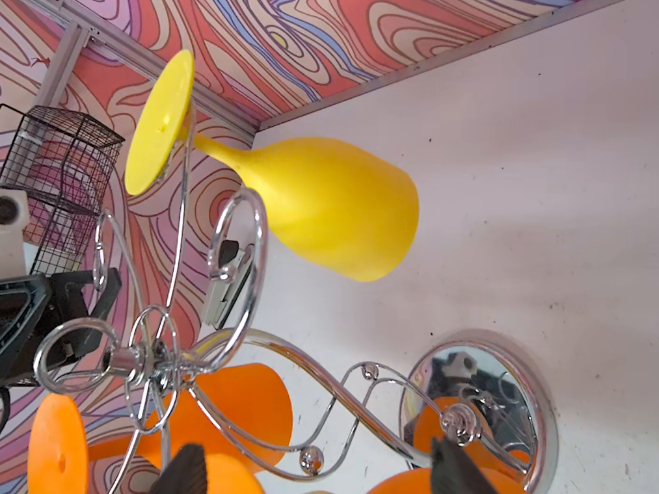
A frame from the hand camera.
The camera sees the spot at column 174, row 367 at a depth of 21.5 cm.
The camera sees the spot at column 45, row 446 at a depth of 26.6 cm.
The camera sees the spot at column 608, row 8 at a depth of 45.6 cm.
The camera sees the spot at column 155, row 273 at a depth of 85.0 cm.
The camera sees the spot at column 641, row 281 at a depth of 36.8 cm.
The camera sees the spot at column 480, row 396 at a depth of 41.5 cm.
